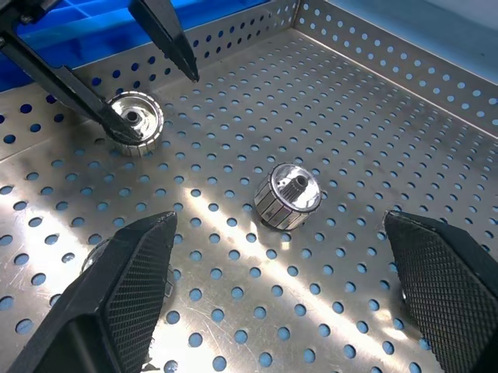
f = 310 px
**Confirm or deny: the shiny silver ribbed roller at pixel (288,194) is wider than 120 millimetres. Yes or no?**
no

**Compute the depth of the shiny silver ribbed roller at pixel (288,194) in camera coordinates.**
It's roughly 214 millimetres from the lens.

